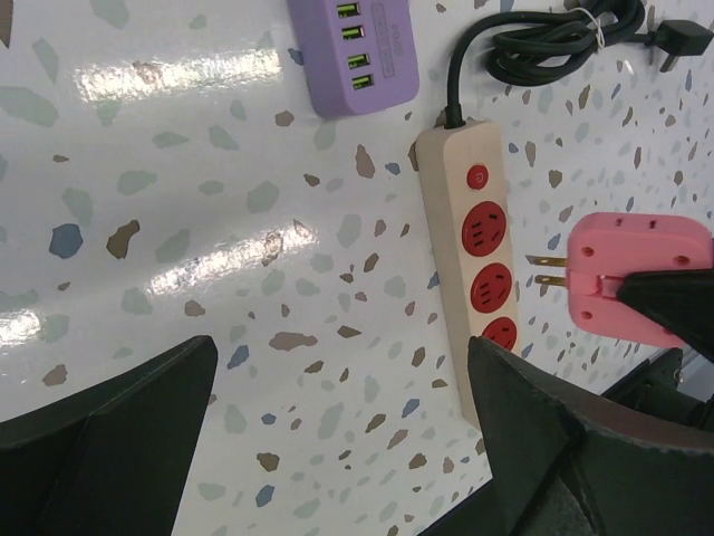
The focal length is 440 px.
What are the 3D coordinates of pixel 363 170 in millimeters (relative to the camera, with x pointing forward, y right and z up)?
(260, -1, 60)

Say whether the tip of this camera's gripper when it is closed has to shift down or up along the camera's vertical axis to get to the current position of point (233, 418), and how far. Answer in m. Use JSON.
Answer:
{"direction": "down", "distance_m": 0.062}

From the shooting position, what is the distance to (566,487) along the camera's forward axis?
7.9cm

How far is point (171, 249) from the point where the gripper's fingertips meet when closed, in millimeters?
114

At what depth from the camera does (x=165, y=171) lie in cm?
20.3

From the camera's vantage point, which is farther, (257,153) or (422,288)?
(422,288)

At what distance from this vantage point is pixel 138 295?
0.210 metres

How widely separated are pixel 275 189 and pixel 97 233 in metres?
0.087

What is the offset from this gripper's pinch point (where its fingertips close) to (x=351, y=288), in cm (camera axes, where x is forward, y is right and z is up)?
(12.9, 0.0, 1.4)

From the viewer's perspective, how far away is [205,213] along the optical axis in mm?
218

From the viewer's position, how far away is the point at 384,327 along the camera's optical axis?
301 mm

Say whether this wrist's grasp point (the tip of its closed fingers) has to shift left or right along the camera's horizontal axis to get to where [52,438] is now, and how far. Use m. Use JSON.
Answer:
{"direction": "left", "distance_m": 0.042}

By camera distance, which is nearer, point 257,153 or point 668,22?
point 257,153

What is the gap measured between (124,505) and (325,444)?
222 millimetres

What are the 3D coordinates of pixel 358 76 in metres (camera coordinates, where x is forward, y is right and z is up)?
(0.208, -0.003, 0.094)

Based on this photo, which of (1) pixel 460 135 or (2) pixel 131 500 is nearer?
(2) pixel 131 500

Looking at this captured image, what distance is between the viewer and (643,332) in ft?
0.676

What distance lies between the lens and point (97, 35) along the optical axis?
0.176 m

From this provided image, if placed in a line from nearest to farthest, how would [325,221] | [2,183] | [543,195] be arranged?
[2,183]
[325,221]
[543,195]

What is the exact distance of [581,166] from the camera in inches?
14.78

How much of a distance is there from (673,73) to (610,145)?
0.111 meters

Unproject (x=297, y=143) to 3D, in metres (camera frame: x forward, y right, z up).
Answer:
(0.234, -0.036, 0.069)

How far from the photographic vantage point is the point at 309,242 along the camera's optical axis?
0.830 feet

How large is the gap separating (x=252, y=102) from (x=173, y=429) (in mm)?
162

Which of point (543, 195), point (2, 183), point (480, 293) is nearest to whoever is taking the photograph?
point (2, 183)

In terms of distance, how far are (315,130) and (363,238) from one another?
0.071 metres

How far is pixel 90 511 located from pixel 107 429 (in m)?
0.014
